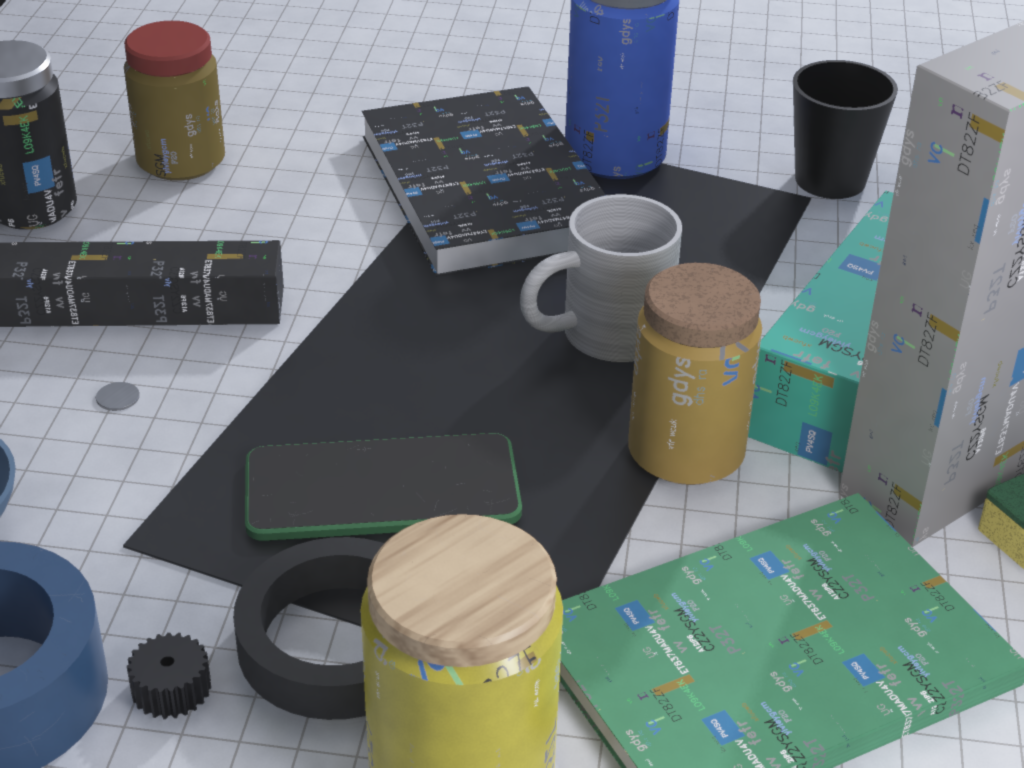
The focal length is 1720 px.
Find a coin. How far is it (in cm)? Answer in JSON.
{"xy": [117, 396], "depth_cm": 102.2}
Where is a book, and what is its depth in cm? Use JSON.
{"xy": [480, 177], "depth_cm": 118.2}
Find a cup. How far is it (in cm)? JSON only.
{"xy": [836, 132], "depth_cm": 117.3}
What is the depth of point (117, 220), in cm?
117.5
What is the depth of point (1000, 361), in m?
0.89
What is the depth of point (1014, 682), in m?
0.85
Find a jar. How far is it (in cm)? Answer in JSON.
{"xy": [174, 100], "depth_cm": 117.2}
